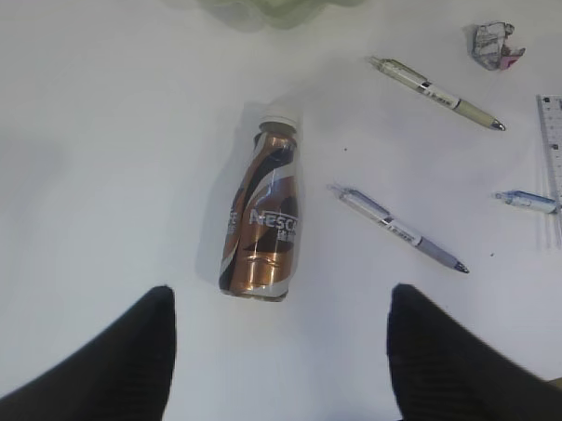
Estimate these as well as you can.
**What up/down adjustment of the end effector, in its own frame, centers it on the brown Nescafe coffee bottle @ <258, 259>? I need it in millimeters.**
down by 98 mm

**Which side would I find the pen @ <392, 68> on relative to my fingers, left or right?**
right

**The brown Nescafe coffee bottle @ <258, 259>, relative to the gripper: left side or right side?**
left

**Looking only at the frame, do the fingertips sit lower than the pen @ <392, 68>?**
yes

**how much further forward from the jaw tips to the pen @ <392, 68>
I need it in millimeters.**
about 354 mm

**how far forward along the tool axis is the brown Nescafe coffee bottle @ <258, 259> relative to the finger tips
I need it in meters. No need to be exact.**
about 0.21 m

